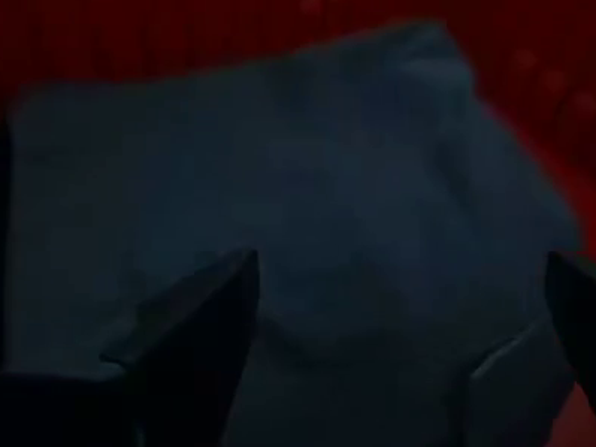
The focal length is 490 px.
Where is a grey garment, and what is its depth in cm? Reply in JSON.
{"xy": [326, 156], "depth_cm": 27.1}
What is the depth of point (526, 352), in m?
0.216
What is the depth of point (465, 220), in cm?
23.9
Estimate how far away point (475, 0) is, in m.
0.426
